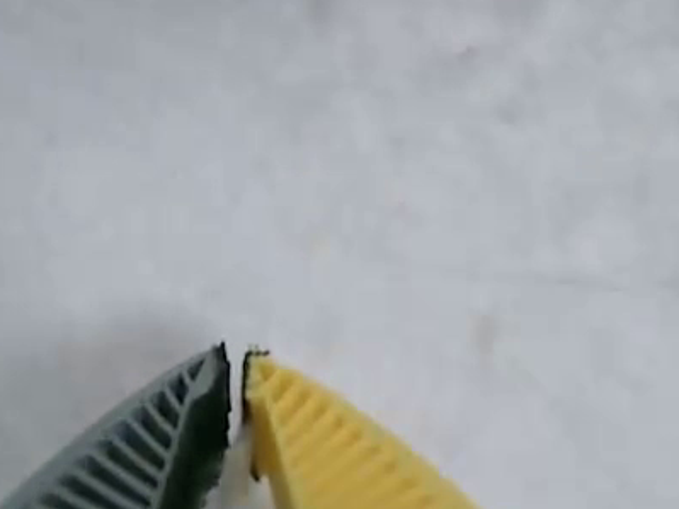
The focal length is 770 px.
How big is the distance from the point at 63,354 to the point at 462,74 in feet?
0.301

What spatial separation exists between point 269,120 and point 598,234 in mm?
63

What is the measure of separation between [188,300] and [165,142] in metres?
0.031

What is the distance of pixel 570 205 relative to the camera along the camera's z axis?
140 millimetres

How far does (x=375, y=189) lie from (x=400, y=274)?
16 mm

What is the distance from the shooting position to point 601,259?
13.8 cm

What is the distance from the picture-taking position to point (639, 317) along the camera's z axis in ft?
0.453

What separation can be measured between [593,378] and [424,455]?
32 millimetres

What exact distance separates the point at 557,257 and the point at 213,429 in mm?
67

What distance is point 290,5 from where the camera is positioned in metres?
0.148

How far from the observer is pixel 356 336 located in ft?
0.462

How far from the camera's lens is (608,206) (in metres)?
0.140

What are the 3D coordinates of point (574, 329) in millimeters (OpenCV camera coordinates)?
(41, 13, 139)

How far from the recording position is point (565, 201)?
0.460 ft

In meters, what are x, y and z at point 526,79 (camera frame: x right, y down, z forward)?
(0.034, -0.032, 0.144)

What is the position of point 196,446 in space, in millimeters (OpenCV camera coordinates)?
(-20, 27, 108)

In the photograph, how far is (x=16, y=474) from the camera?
142 millimetres

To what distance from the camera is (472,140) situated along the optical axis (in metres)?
0.143
